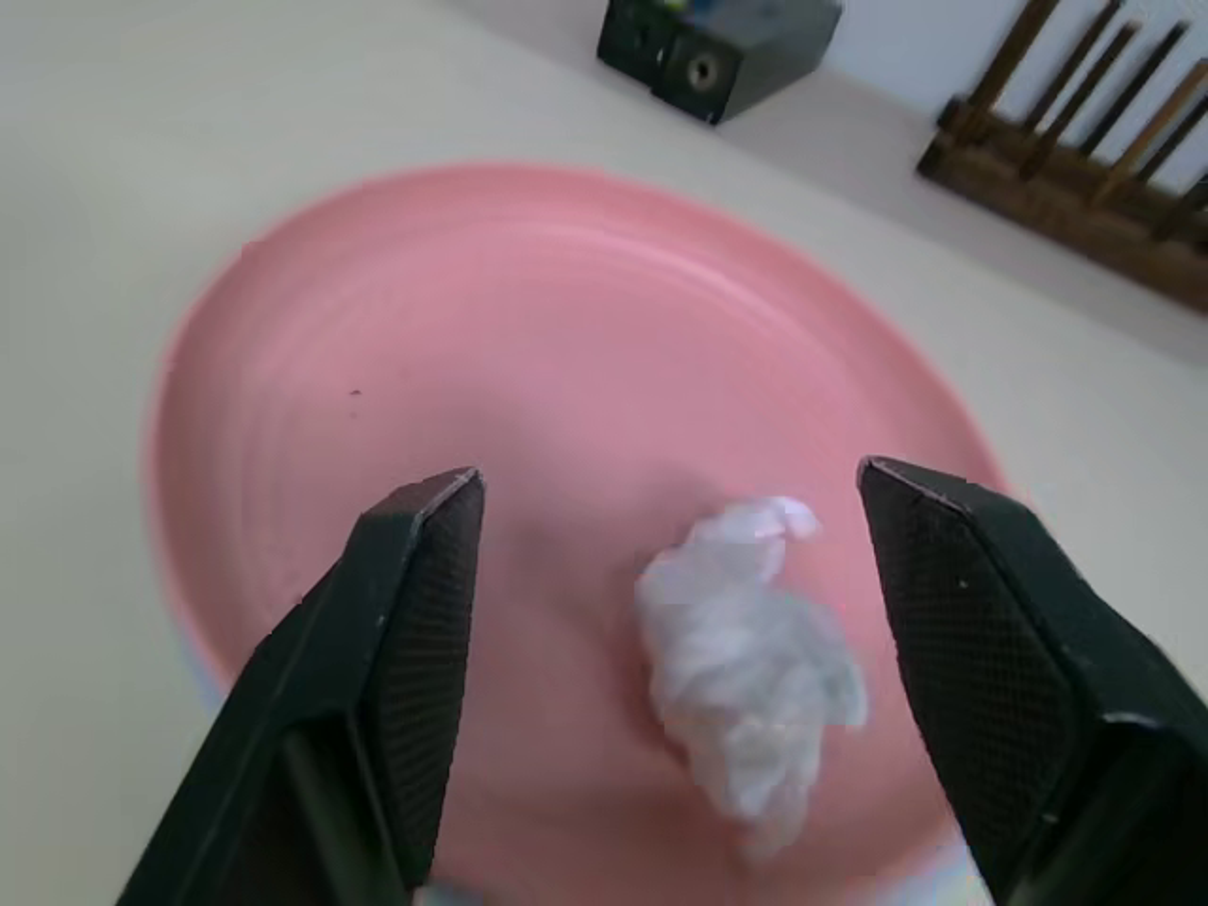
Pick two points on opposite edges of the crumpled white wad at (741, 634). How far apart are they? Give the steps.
Physical size ≈ 6.9 cm
Endpoints: (706, 517), (800, 832)
Size in the image = √((800 - 706)² + (832 - 517)²) = 329 px
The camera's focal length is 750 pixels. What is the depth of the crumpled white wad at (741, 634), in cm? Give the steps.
Distance = focal length · physical size / size in the image = 750 · 6.9 / 329 = 15.7 cm
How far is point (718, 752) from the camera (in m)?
0.14
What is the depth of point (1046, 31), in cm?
44.5
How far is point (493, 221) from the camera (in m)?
0.23
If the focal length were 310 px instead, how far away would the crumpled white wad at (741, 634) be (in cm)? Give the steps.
Distance = focal length · physical size / size in the image = 310 · 6.9 / 329 = 6.5 cm
